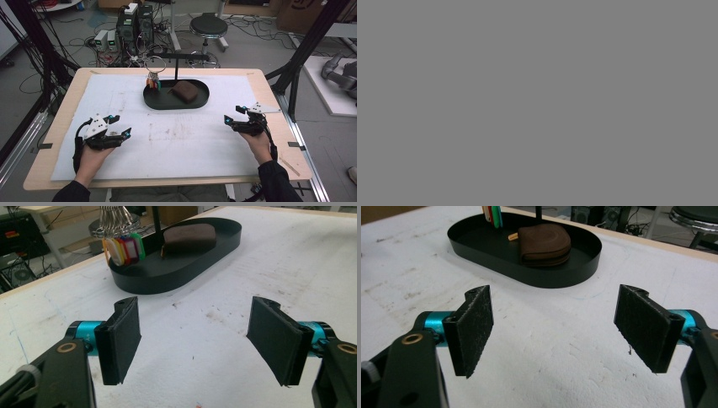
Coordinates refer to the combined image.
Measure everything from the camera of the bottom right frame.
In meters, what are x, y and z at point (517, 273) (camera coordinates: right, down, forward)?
(-0.031, -0.047, 0.261)

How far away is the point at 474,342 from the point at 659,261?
1.049ft

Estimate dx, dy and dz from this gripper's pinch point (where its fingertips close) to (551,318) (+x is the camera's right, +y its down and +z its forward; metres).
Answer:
(0.005, 0.007, 0.105)

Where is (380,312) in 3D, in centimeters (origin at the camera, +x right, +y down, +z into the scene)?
(-20.6, 0.8, 23.6)

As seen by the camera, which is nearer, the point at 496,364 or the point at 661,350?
the point at 661,350

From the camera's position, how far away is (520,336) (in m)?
0.200

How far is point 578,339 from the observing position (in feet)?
0.639

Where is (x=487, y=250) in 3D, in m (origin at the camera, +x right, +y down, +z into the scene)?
(-0.097, -0.106, 0.343)

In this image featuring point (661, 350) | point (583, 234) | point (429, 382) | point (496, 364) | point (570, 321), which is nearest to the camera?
point (429, 382)

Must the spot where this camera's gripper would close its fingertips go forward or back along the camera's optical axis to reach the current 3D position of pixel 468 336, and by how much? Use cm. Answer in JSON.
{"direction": "back", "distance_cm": 3.2}

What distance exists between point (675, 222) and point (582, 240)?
78.3 centimetres

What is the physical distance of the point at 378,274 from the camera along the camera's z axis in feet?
0.987

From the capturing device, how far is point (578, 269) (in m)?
0.242

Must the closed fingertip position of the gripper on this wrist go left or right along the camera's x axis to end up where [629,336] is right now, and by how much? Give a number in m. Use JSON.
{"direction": "right", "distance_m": 0.042}

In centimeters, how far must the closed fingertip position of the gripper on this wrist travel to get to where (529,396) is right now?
8.5

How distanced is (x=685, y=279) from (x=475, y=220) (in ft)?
1.326

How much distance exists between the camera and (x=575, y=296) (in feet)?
0.796

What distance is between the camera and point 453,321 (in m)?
0.072

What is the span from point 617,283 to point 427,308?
0.263m

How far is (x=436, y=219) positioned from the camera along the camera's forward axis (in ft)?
1.561

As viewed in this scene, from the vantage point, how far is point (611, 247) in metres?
0.335

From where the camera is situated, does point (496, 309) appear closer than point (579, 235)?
Yes

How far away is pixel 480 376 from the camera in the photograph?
17.0 cm

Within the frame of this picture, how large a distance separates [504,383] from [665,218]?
8.389 ft

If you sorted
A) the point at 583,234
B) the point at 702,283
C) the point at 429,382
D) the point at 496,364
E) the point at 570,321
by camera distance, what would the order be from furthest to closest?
the point at 583,234, the point at 702,283, the point at 570,321, the point at 496,364, the point at 429,382

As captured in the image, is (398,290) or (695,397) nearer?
(695,397)
